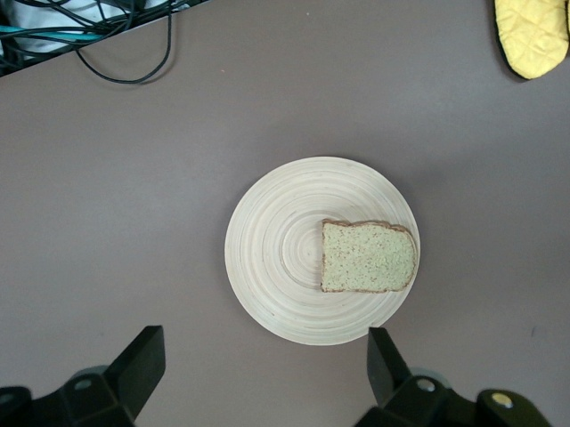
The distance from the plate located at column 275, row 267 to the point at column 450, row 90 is 39.5 centimetres.
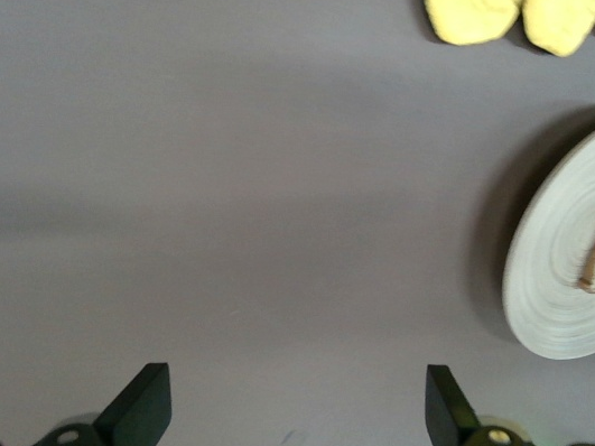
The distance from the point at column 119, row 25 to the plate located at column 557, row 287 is 50.5 centimetres.
